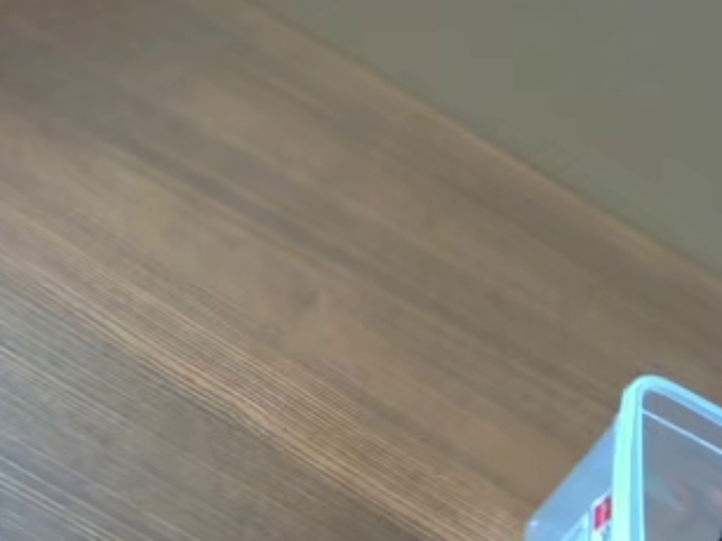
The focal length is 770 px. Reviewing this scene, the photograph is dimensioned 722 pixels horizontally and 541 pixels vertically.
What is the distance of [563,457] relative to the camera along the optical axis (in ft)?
1.32

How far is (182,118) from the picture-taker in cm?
48.7

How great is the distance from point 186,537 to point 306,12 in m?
0.46

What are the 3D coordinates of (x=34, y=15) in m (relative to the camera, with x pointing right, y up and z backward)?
(-0.217, 0.170, -0.504)

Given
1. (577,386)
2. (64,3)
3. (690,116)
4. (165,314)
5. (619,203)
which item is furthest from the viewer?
(619,203)

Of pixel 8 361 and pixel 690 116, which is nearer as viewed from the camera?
pixel 8 361

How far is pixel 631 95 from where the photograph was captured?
578mm

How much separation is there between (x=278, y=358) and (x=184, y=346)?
0.05 metres

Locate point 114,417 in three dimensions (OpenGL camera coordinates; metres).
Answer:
(-0.101, -0.060, -0.313)

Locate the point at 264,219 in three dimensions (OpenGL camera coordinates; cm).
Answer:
(-5.6, 3.0, -44.7)

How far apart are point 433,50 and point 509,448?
34.6 centimetres

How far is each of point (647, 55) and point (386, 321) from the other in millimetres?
303

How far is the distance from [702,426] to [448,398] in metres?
0.13

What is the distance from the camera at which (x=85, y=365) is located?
0.33 m

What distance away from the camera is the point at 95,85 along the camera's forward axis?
1.554ft

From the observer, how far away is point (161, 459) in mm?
309

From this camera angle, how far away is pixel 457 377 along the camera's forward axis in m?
0.41

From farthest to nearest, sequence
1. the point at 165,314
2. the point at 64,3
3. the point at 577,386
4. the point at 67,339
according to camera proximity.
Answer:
1. the point at 64,3
2. the point at 577,386
3. the point at 165,314
4. the point at 67,339

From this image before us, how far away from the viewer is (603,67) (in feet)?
1.88

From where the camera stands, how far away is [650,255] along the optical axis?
61.0 centimetres

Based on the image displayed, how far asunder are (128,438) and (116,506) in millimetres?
30

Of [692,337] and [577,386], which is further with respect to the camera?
[692,337]
